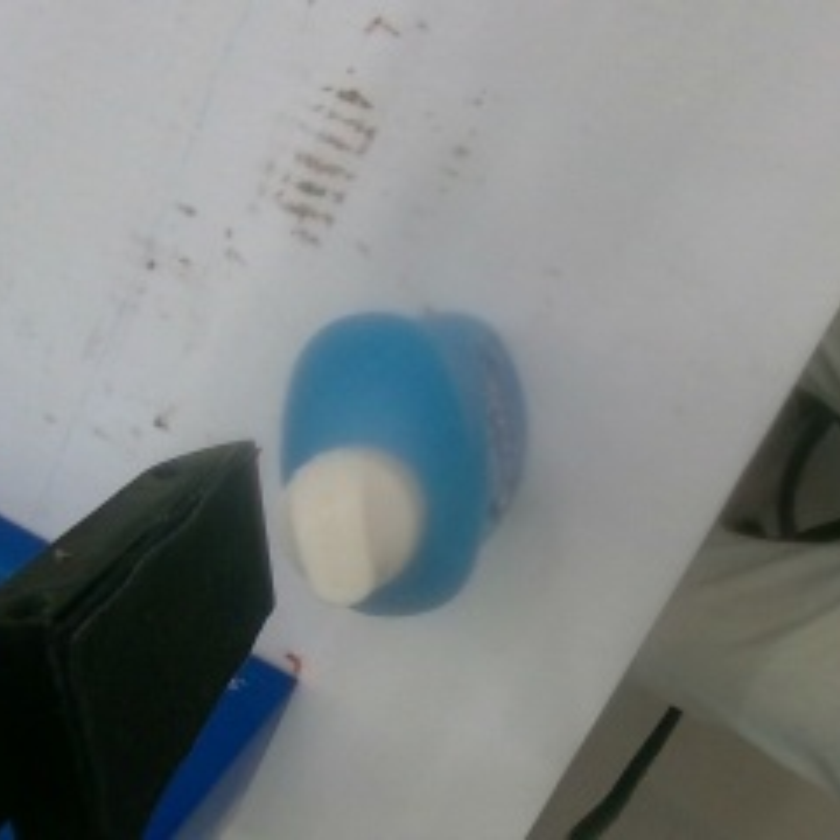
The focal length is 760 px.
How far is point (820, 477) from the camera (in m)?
0.877
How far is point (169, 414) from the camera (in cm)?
36.9
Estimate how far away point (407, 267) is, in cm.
35.2
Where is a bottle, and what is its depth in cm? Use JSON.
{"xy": [400, 425], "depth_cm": 19.1}
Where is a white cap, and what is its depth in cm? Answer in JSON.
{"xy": [351, 502], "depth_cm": 16.8}
